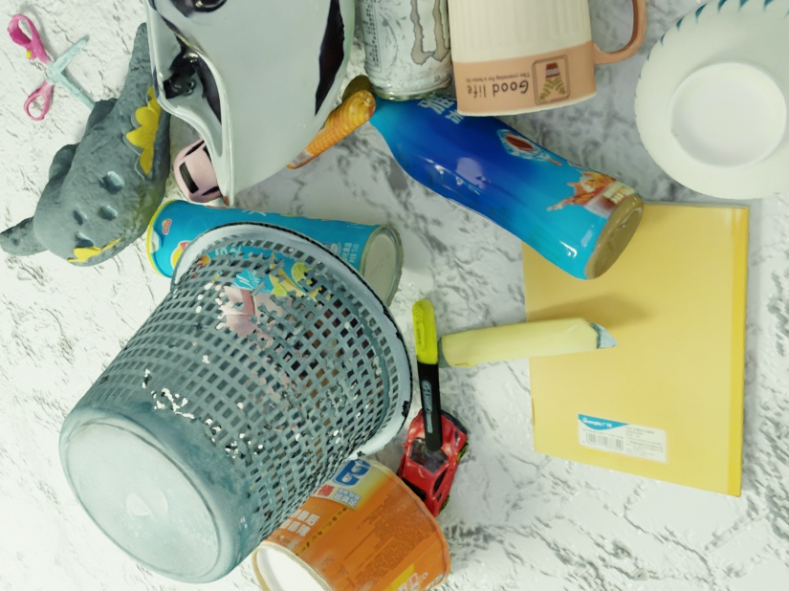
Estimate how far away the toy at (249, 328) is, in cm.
79.8
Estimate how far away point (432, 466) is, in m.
0.721
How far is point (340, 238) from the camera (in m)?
0.690
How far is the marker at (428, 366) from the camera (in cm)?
70.0
